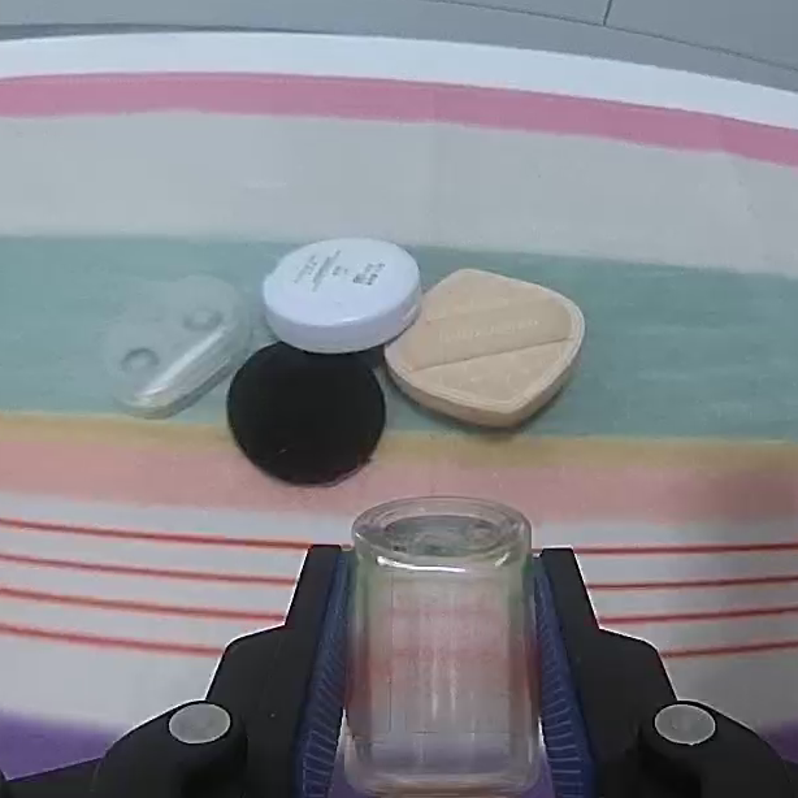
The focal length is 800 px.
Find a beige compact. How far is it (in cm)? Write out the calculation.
Pixel: (484, 350)
Edges: (416, 313), (562, 386)
Size in the image = √((562 − 416)² + (386 − 313)²) = 163 px
Physical size ≈ 5.8 cm
Distance from the camera = focal length × physical size / size in the image = 800 × 5.8 / 163 = 28.5 cm
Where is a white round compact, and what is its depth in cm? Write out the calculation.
Pixel: (339, 294)
Edges: (261, 296), (421, 296)
Size in the image = 421 − 261 = 160 px
Physical size ≈ 5.5 cm
Distance from the camera = focal length × physical size / size in the image = 800 × 5.5 / 160 = 27.5 cm
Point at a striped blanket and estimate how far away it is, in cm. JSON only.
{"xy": [177, 170], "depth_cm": 33.1}
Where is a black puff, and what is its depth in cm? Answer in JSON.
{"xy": [304, 416], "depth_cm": 26.2}
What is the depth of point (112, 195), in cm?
31.9
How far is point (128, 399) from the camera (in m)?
0.260
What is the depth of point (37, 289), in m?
0.288
